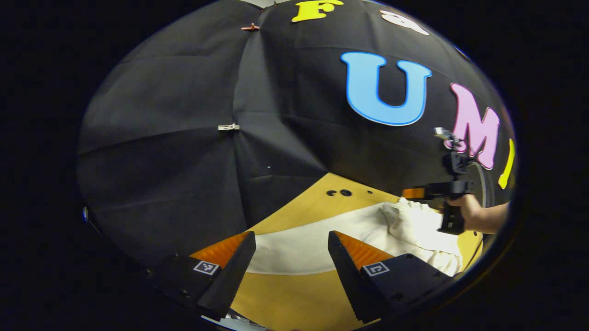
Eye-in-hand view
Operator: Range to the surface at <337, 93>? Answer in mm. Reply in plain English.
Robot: The camera sees the surface at <337, 93> at a depth of 468 millimetres.
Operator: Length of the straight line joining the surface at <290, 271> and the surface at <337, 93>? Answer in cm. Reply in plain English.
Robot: From the surface at <290, 271> to the surface at <337, 93> it is 63.9 centimetres.
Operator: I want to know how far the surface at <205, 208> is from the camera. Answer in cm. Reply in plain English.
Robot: The camera sees the surface at <205, 208> at a depth of 58.8 centimetres.
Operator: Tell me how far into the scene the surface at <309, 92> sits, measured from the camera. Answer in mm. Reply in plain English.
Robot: The range from the camera to the surface at <309, 92> is 529 millimetres.
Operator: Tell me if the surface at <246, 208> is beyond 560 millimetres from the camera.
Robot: Yep.
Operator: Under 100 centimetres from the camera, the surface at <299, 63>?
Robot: Yep.
